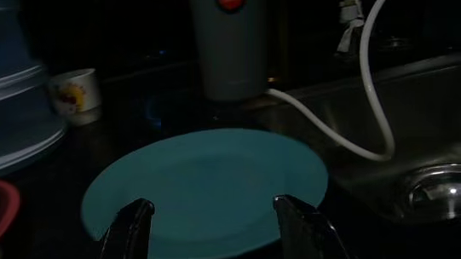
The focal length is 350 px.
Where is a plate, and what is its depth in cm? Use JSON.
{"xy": [211, 182], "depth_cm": 33.1}
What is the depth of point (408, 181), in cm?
56.7
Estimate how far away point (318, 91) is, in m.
0.582
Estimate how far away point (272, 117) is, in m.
0.570
